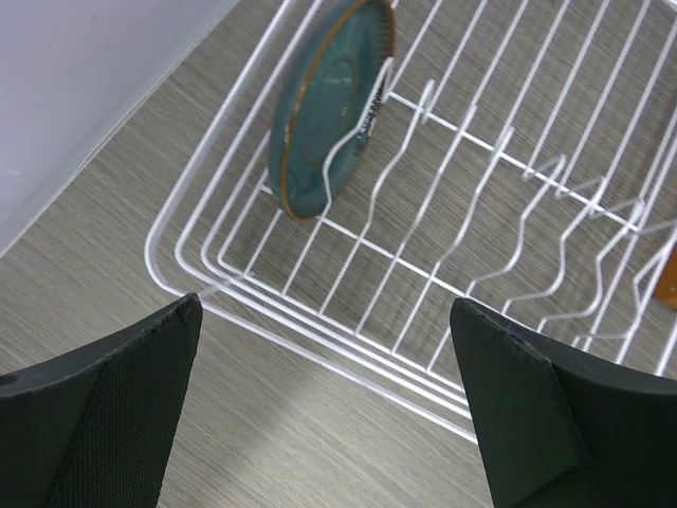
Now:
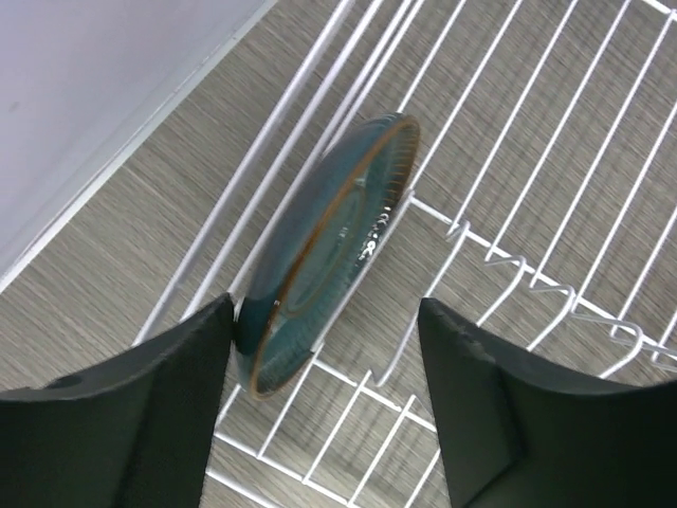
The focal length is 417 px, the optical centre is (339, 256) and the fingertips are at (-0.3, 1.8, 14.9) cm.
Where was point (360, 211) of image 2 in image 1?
[354, 88]
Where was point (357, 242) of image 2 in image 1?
[354, 119]
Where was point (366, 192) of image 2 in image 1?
[358, 70]
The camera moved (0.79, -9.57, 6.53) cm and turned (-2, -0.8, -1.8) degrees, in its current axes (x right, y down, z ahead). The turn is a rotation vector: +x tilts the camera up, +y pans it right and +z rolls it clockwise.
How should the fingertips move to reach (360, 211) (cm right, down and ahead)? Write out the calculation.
In image 1: (354, 88)
Lens distortion: small
Without the rotation = (354, 88) rotated by (2, 0.8, 1.8) degrees = (366, 71)
Parallax in y = 71 - 211 = -140 px
Pixels from centre = 71 - 256 = -185 px
Depth = (focal length × move down - pixels from centre × move ahead) / parallax = (417 × (-9.57) - (-185) × 6.53) / (-140) = (-3990.69 - (-1208.05)) / (-140) = -2782.64 / (-140) = 19.9 cm
Right of the camera = (x - centre x) × depth / focal length = (360 - 339) × 19.9 / 417 = 1.0 cm
Down from the camera = (y - centre y) × depth / focal length = (211 - 256) × 19.9 / 417 = -2.1 cm
From the fingertips = (right, down, depth) - fingertips = (1.0, -2.1, 19.9) - (-0.3, 1.8, 14.9) = (1.3, -3.9, 5.0) cm
If I closed now, would that point be between the fingertips? no
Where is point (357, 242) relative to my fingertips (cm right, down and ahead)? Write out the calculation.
In image 1: (354, 119)
Lens distortion: small
Without the rotation = (354, 119) rotated by (2, 0.8, 1.8) degrees = (365, 103)
Parallax in y = 103 - 242 = -139 px
Pixels from centre = 103 - 256 = -153 px
Depth = (focal length × move down - pixels from centre × move ahead) / parallax = (417 × (-9.57) - (-153) × 6.53) / (-139) = (-3990.69 - (-999.09)) / (-139) = -2991.6 / (-139) = 21.5 cm
Right of the camera = (x - centre x) × depth / focal length = (357 - 339) × 21.5 / 417 = 0.9 cm
Down from the camera = (y - centre y) × depth / focal length = (242 - 256) × 21.5 / 417 = -0.7 cm
From the fingertips = (right, down, depth) - fingertips = (0.9, -0.7, 21.5) - (-0.3, 1.8, 14.9) = (1.2, -2.5, 6.6) cm
If I closed now, would that point be between the fingertips? no
